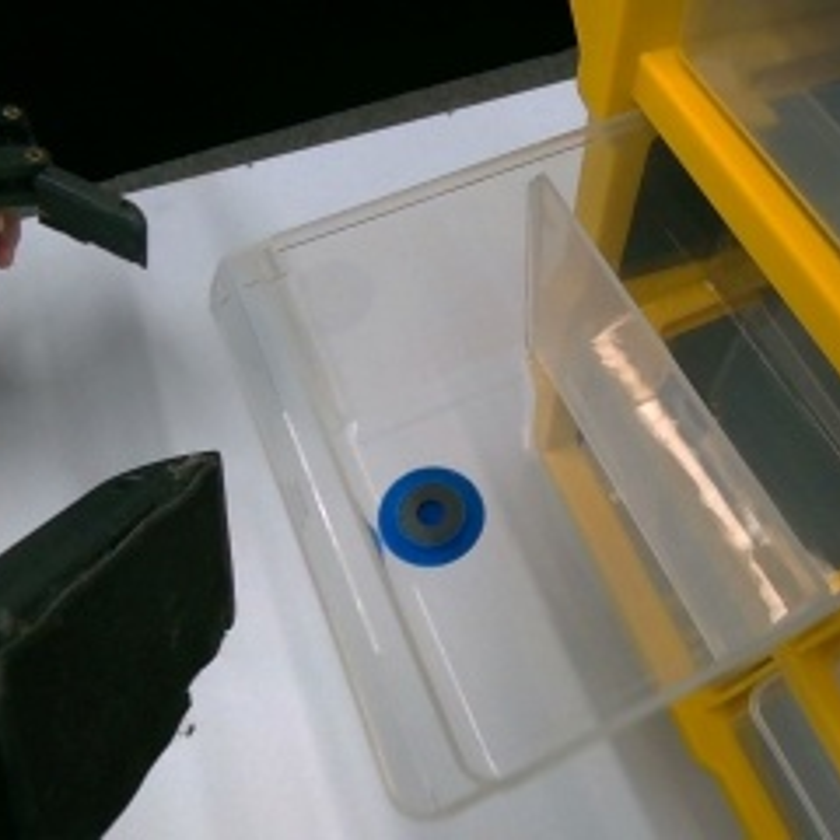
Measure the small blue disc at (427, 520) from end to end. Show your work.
Real size ≈ 2.7 cm
Edge pixels: (395, 553), (467, 481)
Apparent size = √((467 − 395)² + (553 − 481)²) = 102 px
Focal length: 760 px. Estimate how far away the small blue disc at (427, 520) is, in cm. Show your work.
Distance from the camera = focal length × real size / apparent size = 760 × 2.7 / 102 = 20.1 cm
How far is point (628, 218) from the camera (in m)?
0.213
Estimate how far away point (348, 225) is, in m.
0.164
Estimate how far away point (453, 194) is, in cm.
17.1
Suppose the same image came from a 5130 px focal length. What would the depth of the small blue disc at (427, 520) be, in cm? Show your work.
Distance from the camera = focal length × real size / apparent size = 5130 × 2.7 / 102 = 135.8 cm
